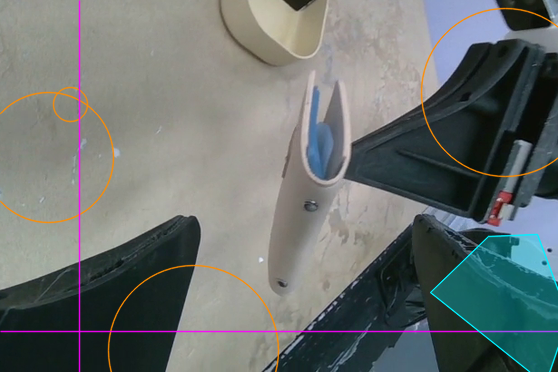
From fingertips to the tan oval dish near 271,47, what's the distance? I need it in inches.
9.6
